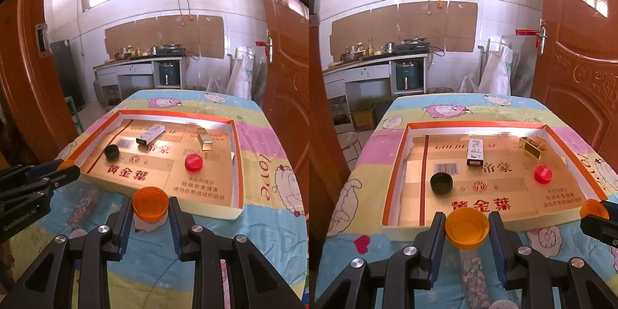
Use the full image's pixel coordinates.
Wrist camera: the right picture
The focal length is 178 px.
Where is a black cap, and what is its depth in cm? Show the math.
Pixel: (441, 183)
Edges: (439, 172), (443, 195)
Size in pixels = √((443 - 439)² + (195 - 172)²) = 23 px
Physical size ≈ 3.2 cm
Distance = focal length · physical size / size in pixels = 178 · 3.2 / 23 = 24.8 cm
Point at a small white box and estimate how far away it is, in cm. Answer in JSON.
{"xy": [476, 151], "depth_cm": 28.2}
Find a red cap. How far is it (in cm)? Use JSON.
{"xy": [543, 174], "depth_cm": 25.3}
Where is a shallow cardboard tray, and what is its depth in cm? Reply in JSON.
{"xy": [440, 145], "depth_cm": 32.1}
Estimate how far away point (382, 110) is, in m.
1.594
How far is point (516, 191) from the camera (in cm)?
24.3
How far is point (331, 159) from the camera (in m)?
0.201
